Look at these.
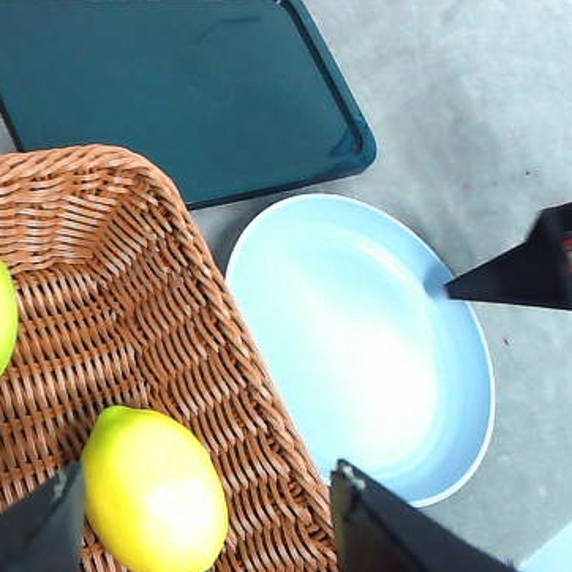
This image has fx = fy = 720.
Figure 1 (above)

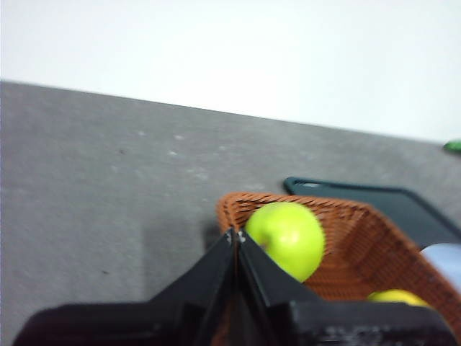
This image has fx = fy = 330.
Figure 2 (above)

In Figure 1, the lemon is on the left.
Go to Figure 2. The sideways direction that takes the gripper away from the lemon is left.
